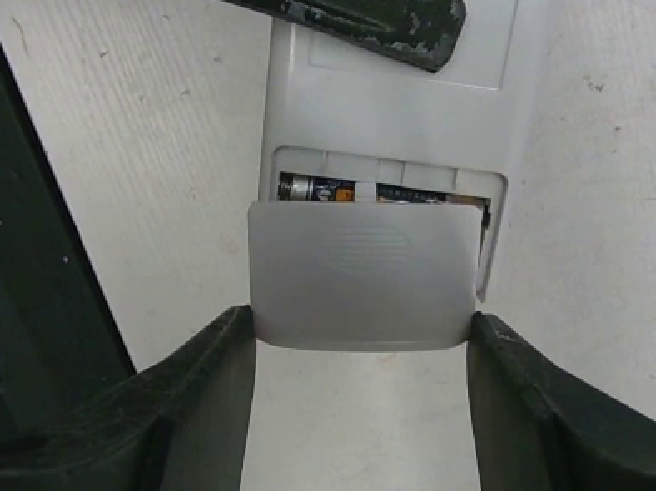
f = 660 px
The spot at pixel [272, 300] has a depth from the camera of 142 mm.
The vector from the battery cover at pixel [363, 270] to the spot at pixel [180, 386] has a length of 52 mm.
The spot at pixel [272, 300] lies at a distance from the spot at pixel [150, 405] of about 54 mm.
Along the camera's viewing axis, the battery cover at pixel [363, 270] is 138 mm out.
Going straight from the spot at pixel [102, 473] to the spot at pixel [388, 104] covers 96 mm.
